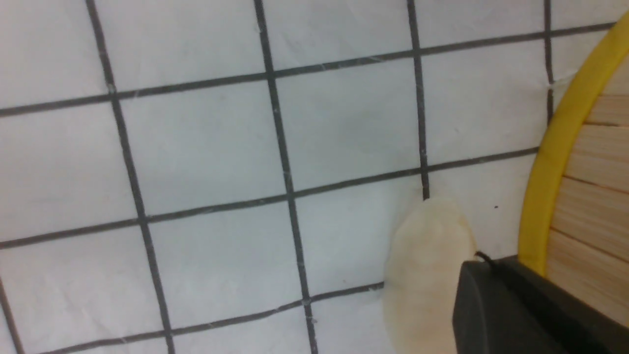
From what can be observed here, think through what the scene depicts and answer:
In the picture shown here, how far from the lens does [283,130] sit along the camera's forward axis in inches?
5.63

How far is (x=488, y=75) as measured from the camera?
0.151 meters

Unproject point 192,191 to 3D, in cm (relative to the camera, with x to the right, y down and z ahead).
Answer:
(-4.0, 0.3, 14.1)

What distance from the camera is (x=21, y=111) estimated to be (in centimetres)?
13.0

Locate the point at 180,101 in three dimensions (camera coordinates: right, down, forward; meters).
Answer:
(-0.042, -0.025, 0.136)

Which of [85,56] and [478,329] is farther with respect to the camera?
[85,56]

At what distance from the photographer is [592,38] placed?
155 mm

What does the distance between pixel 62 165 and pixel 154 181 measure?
27mm

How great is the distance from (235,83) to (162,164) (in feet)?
0.112

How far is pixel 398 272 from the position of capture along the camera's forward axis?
0.504 feet

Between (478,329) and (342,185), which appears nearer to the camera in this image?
(478,329)

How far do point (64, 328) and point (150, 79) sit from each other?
0.084 m

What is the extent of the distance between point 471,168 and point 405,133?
2.7 cm

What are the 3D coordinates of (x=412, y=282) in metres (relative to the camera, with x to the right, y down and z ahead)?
(0.033, 0.035, 0.154)

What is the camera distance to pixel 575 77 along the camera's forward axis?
0.512 feet

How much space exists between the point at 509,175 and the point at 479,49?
0.045 m

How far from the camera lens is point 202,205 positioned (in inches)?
5.61

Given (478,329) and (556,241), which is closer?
(478,329)

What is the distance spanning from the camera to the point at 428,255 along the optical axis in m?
0.153

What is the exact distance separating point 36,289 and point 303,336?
87mm

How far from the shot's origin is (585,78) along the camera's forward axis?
154 millimetres
